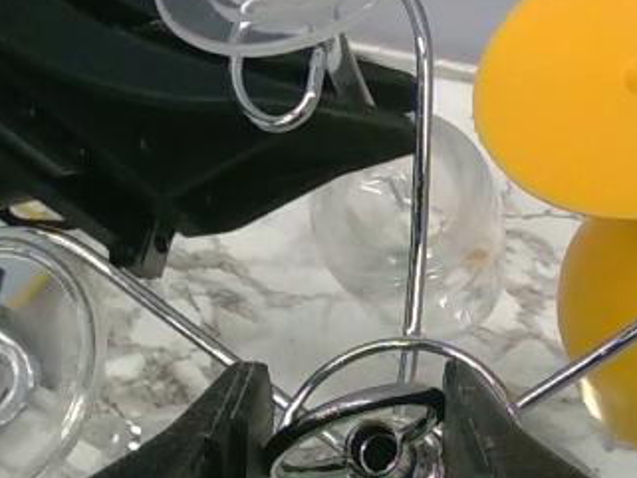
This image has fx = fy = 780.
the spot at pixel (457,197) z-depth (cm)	26.2
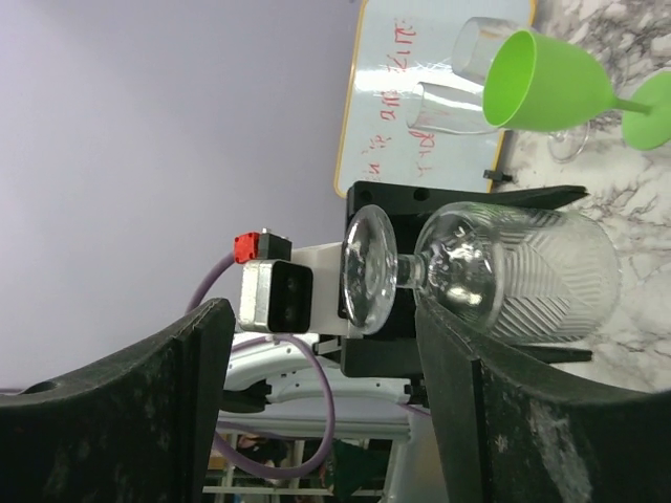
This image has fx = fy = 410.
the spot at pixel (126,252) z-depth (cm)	77.9
